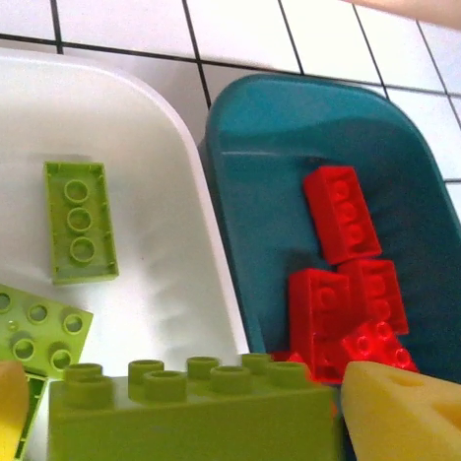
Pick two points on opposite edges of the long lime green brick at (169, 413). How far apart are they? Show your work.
True span ≈ 6.3 cm
Opposite edges: (49, 413), (337, 413)
Span in the image = 337 - 49 = 288 px
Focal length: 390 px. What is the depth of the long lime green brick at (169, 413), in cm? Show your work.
Depth = focal length × true span / span in the image = 390 × 6.3 / 288 = 8.5 cm
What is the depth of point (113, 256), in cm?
19.7
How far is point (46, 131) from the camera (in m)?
0.195
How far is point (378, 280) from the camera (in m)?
0.252
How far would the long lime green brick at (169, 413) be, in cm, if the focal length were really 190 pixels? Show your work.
Depth = focal length × true span / span in the image = 190 × 6.3 / 288 = 4.2 cm
